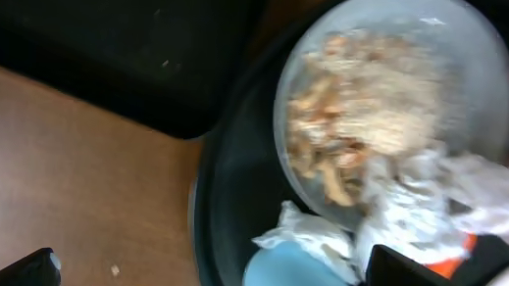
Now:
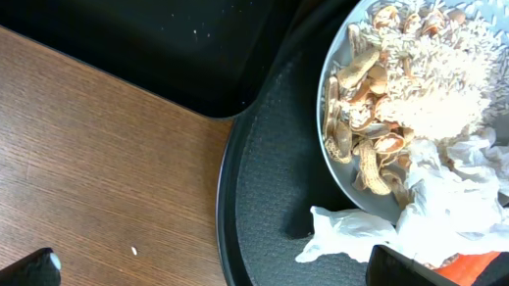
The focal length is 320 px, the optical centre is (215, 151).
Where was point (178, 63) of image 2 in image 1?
[151, 92]
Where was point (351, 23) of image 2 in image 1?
[304, 53]
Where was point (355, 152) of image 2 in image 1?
[318, 167]
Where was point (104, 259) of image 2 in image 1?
[86, 279]
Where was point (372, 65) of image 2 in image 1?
[326, 88]
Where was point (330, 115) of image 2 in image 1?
[292, 134]
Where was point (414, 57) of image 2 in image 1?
[363, 79]
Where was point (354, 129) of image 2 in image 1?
[315, 146]
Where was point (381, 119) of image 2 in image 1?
[339, 136]
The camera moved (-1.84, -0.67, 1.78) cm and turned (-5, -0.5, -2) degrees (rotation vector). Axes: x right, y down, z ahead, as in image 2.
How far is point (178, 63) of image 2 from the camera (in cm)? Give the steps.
Same point in image 1: (151, 92)
Lens distortion: small
Corrected for the turn = (151, 92) rotated by (5, 0.5, 2) degrees = (155, 60)
Disparity in x = 155 - 178 = -23 px
Pixels from centre = 155 - 215 = -60 px
Depth = (focal length * move right - pixels from centre * move ahead) / disparity = (320 * (-1.84) - (-60) * 1.78) / (-23) = (-588.8 - (-106.8)) / (-23) = -482 / (-23) = 21.0 cm
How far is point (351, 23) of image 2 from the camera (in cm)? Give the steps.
Same point in image 1: (304, 53)
Lens distortion: small
Corrected for the turn = (304, 53) rotated by (5, 0.5, 2) degrees = (314, 25)
Disparity in x = 314 - 351 = -37 px
Pixels from centre = 314 - 215 = 99 px
Depth = (focal length * move right - pixels from centre * move ahead) / disparity = (320 * (-1.84) - 99 * 1.78) / (-37) = (-588.8 - 176.22) / (-37) = -765.02 / (-37) = 20.7 cm
